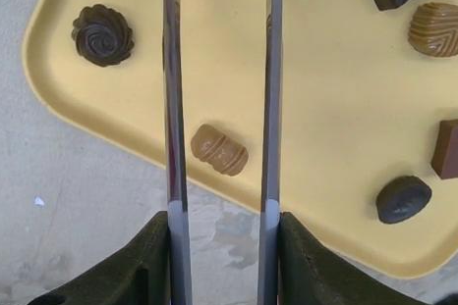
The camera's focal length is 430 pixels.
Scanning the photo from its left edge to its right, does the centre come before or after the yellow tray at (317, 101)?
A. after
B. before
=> B. before
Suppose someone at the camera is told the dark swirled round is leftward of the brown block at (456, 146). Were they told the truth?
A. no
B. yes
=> B. yes
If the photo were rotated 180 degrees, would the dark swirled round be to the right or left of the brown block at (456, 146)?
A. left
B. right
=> B. right
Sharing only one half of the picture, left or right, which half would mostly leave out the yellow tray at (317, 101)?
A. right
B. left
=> B. left
